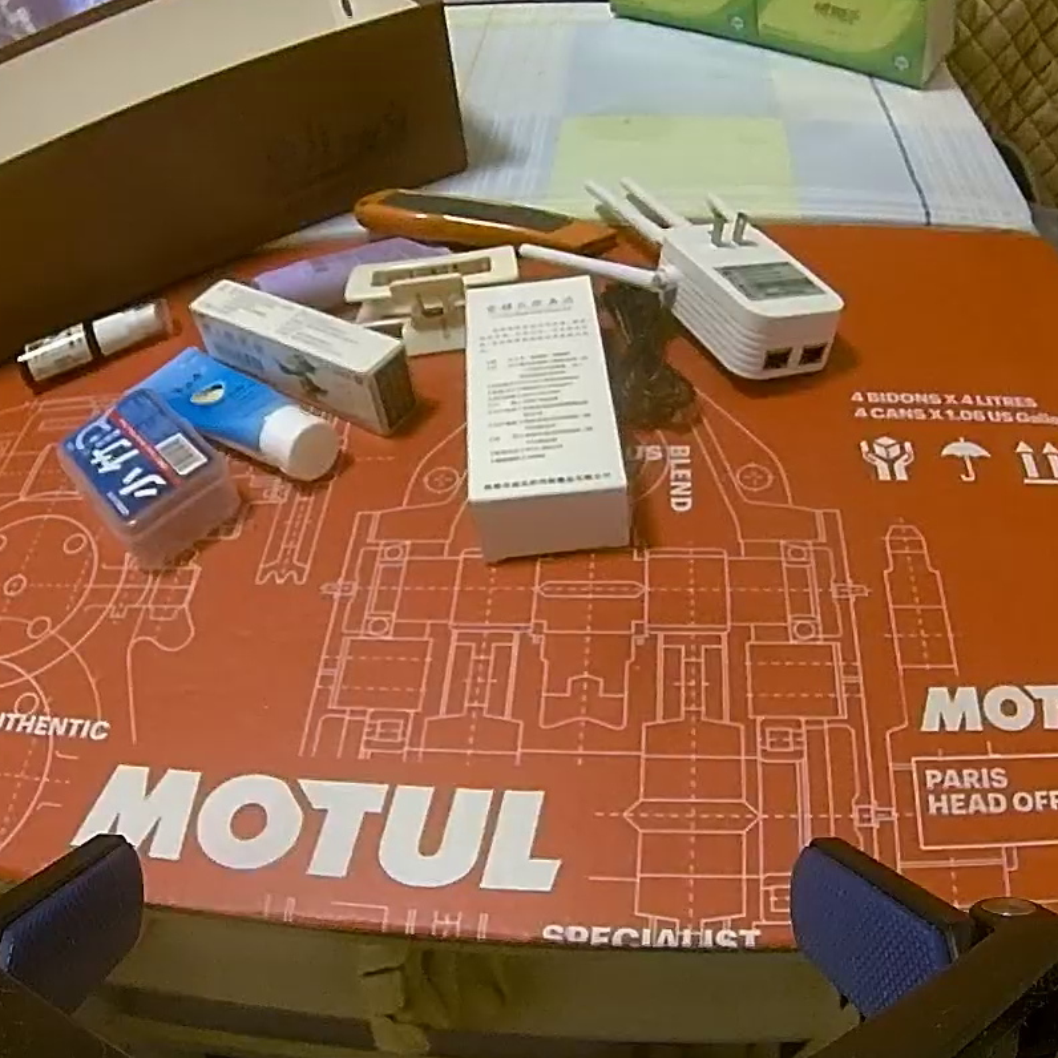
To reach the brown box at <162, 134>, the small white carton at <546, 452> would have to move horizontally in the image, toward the left.
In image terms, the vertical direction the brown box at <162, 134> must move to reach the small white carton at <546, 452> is down.
